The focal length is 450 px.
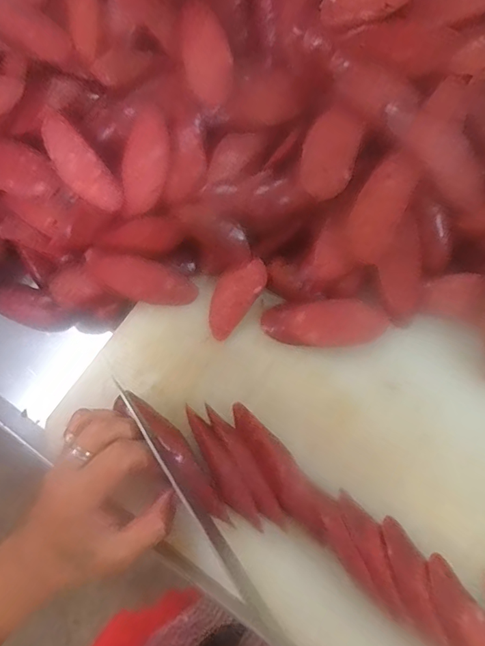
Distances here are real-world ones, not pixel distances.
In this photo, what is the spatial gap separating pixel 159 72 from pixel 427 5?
19.9 cm

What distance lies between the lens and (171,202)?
1.243 ft

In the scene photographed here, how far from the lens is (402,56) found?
1.090ft

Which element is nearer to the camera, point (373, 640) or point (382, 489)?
point (373, 640)

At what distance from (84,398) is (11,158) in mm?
217

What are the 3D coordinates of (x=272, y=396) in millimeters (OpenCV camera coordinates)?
(24, 59, 361)

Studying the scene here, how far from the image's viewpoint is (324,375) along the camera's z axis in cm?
36.4

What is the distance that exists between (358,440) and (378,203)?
0.182 metres

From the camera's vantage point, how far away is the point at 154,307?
1.305ft

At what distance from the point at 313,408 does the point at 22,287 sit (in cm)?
29.3

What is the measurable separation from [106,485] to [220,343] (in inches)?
5.64

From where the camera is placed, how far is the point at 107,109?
369 mm

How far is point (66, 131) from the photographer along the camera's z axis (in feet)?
1.222

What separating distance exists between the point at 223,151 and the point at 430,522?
320 millimetres

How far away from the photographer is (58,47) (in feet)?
1.262

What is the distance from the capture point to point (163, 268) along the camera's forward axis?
389 millimetres

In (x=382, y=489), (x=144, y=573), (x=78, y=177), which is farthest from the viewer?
(x=144, y=573)

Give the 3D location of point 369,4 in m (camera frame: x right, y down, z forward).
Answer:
(0.088, -0.222, 0.315)

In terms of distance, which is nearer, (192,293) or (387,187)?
(387,187)

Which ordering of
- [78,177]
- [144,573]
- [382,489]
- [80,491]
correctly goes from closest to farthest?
[80,491]
[382,489]
[78,177]
[144,573]

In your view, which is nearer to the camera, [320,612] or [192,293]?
[320,612]

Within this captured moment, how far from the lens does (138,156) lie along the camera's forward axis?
36.7cm

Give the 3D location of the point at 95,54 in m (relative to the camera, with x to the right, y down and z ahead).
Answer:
(-0.115, -0.211, 0.355)
